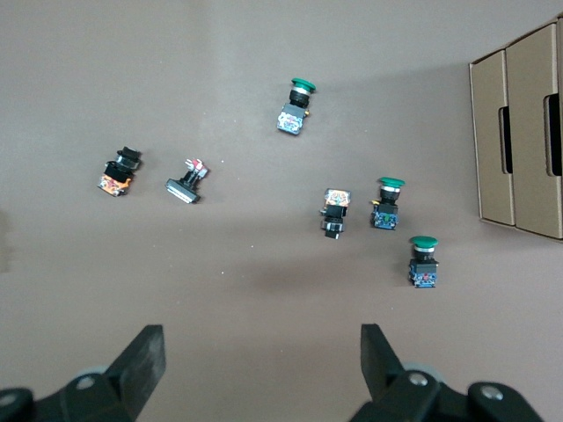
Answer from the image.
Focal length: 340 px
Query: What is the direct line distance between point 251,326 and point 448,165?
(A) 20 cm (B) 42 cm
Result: B
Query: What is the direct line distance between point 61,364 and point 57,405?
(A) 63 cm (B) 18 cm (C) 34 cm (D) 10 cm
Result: A
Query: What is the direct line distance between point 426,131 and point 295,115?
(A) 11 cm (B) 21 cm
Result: B
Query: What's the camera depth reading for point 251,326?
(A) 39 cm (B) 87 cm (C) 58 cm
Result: C
